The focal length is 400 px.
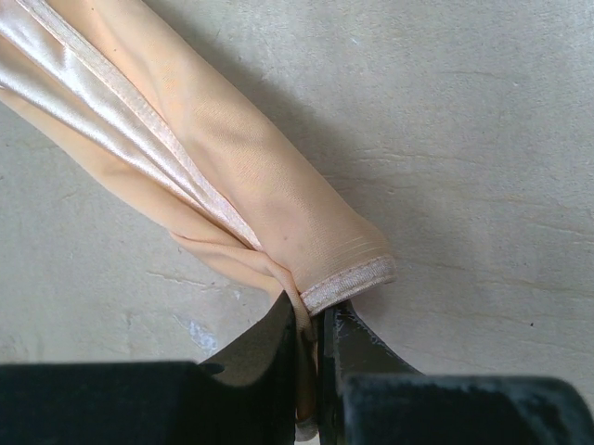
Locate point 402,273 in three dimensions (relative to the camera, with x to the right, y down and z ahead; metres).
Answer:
(0.046, 0.022, 0.168)

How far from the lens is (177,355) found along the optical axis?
0.221 metres

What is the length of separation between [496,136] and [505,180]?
0.017 meters

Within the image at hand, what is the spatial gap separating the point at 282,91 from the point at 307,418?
12.8cm

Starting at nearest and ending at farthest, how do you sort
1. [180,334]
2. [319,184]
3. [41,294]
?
[319,184], [180,334], [41,294]

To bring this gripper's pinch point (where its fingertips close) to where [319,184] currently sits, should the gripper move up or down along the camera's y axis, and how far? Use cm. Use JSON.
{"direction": "up", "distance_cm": 3.9}

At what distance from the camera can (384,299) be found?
0.567ft

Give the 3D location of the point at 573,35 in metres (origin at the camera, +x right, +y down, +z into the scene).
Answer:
(0.097, -0.066, 0.130)

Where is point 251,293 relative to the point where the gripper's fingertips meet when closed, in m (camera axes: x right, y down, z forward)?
(-0.030, 0.008, 0.049)

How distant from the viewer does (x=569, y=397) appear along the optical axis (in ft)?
0.101

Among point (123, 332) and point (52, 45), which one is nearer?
point (52, 45)

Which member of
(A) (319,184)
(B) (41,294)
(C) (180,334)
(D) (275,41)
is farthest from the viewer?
(B) (41,294)

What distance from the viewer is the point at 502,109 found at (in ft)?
0.468

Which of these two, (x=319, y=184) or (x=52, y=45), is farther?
(x=52, y=45)

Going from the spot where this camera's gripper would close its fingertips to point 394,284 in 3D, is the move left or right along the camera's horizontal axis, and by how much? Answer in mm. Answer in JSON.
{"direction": "right", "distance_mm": 35}

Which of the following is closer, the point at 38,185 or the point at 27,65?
the point at 27,65

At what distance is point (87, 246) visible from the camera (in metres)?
0.231

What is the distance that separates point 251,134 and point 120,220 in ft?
0.371

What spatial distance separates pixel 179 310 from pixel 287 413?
0.133m

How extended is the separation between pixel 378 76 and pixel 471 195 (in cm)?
6.0

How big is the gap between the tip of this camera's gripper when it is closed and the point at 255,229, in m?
0.033

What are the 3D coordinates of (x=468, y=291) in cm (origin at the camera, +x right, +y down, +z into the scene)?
(7.1, 2.9, 15.9)

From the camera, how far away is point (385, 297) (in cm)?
17.2

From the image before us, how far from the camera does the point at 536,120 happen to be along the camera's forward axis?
0.139m

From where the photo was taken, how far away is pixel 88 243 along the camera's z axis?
23.0 centimetres

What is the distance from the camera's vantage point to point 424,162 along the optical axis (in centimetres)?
15.7

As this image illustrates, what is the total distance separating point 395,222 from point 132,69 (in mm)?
126
